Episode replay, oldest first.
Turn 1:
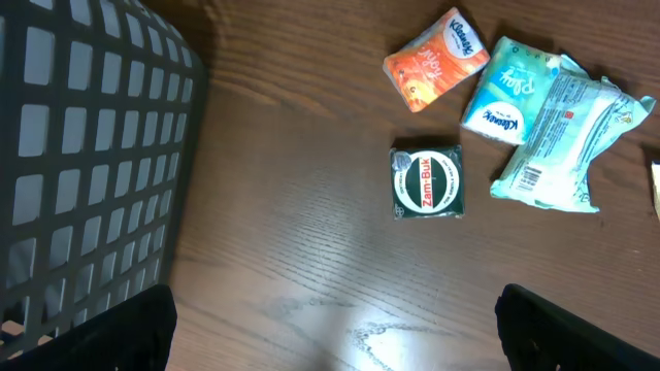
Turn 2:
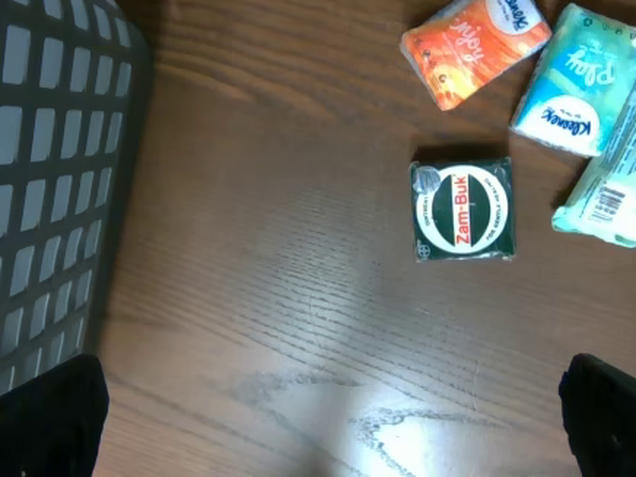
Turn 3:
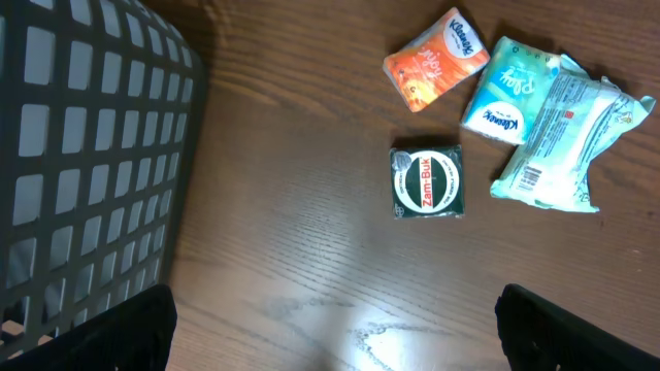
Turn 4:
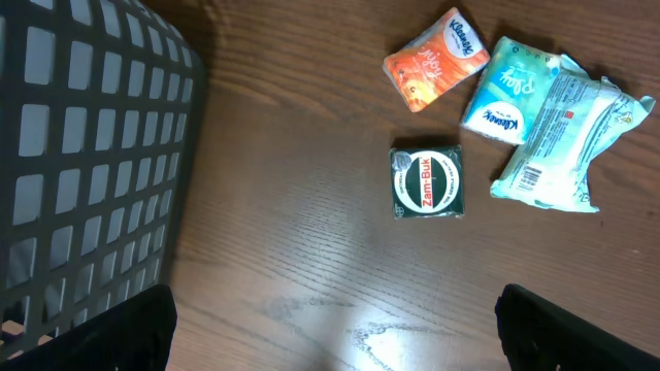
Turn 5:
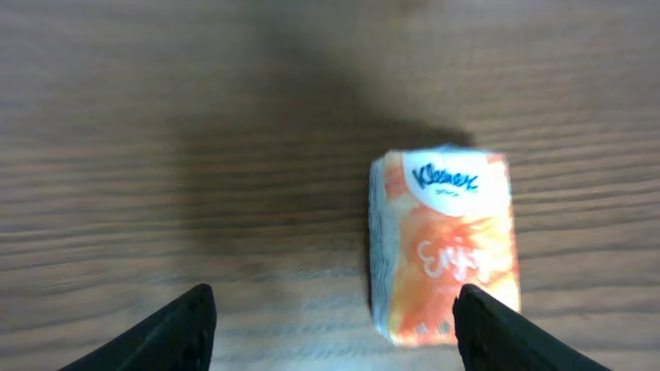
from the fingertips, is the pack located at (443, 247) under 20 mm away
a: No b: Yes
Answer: a
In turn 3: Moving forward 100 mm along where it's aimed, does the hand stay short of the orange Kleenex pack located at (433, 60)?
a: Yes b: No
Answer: a
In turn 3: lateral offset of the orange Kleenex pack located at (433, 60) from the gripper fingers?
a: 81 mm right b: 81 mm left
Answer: a
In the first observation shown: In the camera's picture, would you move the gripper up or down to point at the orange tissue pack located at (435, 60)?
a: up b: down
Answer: a
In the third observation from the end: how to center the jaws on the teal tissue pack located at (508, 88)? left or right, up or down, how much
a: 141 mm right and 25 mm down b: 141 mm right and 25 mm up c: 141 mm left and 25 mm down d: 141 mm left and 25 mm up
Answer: b
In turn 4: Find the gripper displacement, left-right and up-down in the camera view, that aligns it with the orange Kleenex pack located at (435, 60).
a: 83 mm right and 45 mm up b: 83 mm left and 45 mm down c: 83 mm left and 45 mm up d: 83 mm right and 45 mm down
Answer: a
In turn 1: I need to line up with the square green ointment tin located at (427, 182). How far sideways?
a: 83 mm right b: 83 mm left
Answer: a
